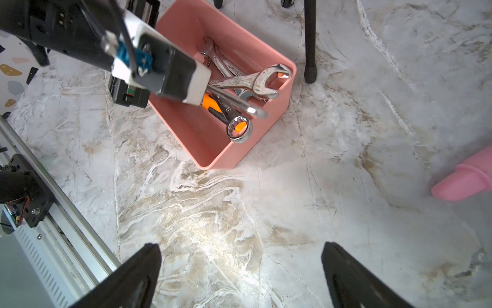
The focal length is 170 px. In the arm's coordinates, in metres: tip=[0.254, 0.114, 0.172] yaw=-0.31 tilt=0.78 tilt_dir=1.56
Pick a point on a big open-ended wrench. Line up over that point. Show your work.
Big open-ended wrench: pixel (263, 82)
Where the gripper would land: (274, 224)
Gap right in the picture ≈ 0.003 m
Gap up in the picture ≈ 0.149 m
Picture right, in the arm's axes = (cos(yaw), sin(yaw)) = (cos(-0.31), sin(-0.31)) = (0.952, -0.305)
Picture up, in the arm's axes = (-sin(yaw), cos(yaw)) = (0.305, 0.952)
Move = gap right × picture right + gap up × picture up = 0.003 × (0.952, -0.305) + 0.149 × (0.305, 0.952) = (0.048, 0.141) m
New position = tip + move = (0.254, 0.114) + (0.048, 0.141) = (0.302, 0.255) m
Distance to move = √(0.048² + 0.141²) = 0.149 m
Lined up already (within 0.02 m)? 0.149 ≥ 0.02, so no
